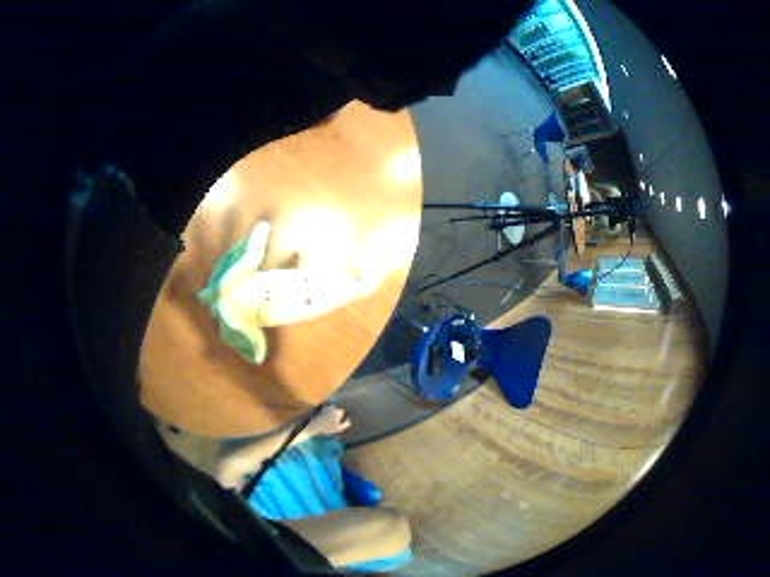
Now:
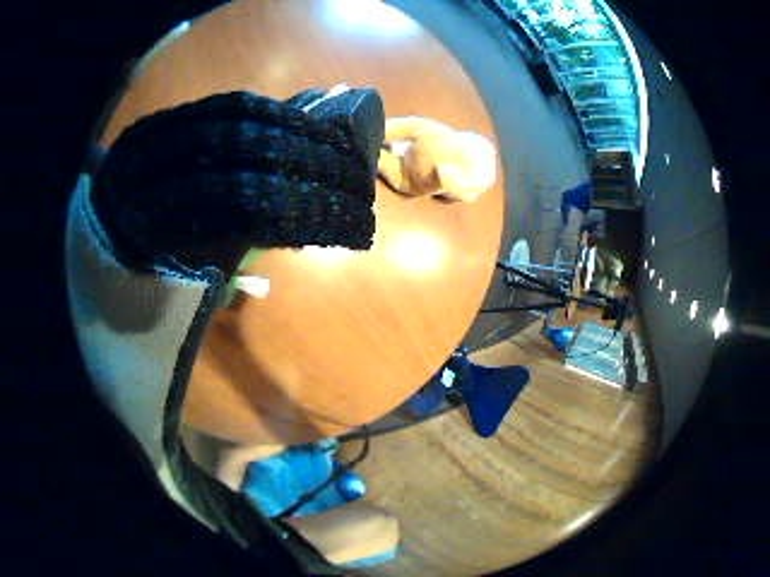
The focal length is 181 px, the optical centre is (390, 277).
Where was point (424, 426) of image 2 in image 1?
[450, 413]
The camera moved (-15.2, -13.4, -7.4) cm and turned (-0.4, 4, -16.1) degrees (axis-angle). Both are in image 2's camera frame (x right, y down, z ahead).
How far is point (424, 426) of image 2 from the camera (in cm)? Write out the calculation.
Same point in image 1: (450, 413)
Lens distortion: too large to triangulate
Depth by eye ≈ 86.7 cm
